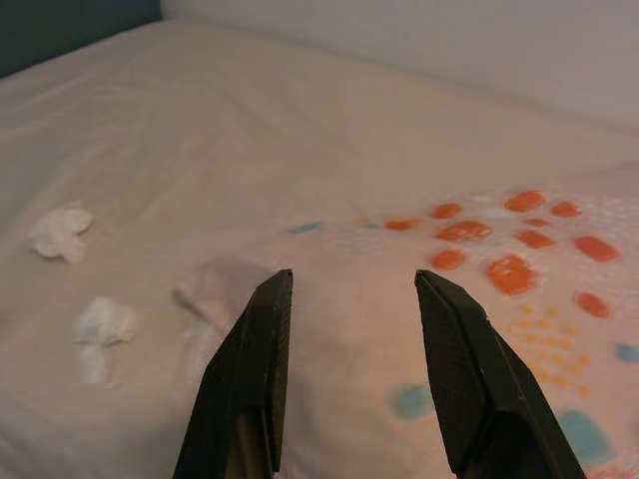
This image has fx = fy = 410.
Give me the range from the camera to pixel 105,39. Use centimetres.
Around 84.4 centimeters
Range to pixel 59,209 in centimetres?
Around 45.9 centimeters
Is pixel 60,235 more in the foreground than pixel 35,356?
No
At what distance from the camera does pixel 311,463 appear in centimetres?
Around 24.9 centimeters
If I'm looking through this camera, how far away is pixel 117,370 in centimetres?
Around 34.0 centimeters
Estimate the camera's range to pixel 206,47. Use centimetres.
Around 86.2 centimeters
